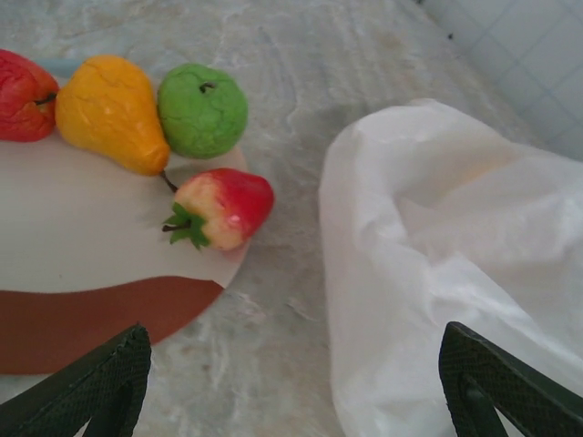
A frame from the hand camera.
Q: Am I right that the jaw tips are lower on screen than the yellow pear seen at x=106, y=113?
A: Yes
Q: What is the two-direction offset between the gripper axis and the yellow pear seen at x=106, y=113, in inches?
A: Left 4.8 inches and up 1.1 inches
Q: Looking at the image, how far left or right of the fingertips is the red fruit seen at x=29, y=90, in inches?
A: Left 6.6 inches
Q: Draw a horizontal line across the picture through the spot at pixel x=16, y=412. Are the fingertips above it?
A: Yes
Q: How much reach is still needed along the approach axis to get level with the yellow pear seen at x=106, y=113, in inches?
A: Around 6.6 inches
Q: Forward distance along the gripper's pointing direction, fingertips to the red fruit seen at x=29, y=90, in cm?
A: Around 16.6 centimeters
